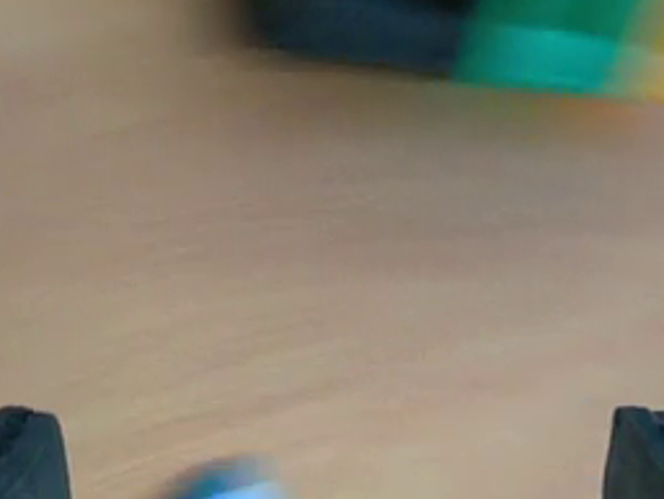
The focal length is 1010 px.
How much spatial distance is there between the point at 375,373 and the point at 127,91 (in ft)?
0.426

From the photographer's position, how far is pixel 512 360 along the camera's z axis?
1.392 ft

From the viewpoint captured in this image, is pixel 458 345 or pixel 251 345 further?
pixel 458 345

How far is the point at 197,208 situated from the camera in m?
0.331

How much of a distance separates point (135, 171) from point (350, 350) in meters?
0.098

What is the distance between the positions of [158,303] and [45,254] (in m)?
0.039

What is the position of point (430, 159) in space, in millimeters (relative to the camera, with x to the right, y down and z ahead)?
(42, -39, 435)

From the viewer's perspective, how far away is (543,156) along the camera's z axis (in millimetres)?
507

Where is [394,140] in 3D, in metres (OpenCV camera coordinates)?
(0.026, -0.046, 0.421)

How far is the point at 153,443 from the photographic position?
0.949 feet

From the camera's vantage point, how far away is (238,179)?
1.145 ft

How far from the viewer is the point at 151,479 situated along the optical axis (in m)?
0.285

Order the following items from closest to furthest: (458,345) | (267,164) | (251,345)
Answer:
(251,345), (267,164), (458,345)

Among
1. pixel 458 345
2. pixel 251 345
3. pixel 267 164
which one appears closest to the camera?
pixel 251 345

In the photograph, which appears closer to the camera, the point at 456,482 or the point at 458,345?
the point at 456,482

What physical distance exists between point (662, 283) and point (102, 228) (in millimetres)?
347

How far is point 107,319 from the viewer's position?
292 millimetres

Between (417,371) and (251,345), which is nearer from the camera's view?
(251,345)

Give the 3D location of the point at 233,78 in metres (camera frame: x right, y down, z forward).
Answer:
(-0.036, -0.062, 0.365)

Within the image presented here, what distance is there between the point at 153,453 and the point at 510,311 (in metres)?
0.195

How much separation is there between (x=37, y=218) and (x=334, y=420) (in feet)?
0.390

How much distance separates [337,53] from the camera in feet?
1.224

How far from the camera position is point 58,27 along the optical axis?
316mm
